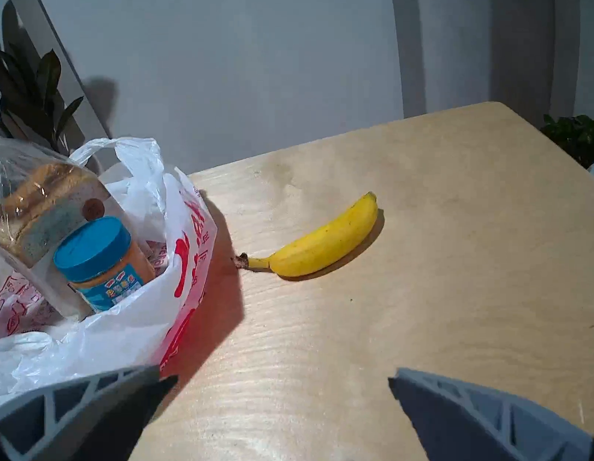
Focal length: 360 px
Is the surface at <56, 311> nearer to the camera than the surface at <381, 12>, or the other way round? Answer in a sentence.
When the surface at <381, 12> and the surface at <56, 311> are compared by distance to the camera, the closer is the surface at <56, 311>.
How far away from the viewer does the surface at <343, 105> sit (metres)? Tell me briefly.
The surface at <343, 105> is at a depth of 1.47 meters.
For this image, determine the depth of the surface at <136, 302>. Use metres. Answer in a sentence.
The camera is separated from the surface at <136, 302> by 0.25 meters.
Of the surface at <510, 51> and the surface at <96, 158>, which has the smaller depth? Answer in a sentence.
Of the two, the surface at <510, 51> and the surface at <96, 158>, the one nearest the camera is the surface at <96, 158>.
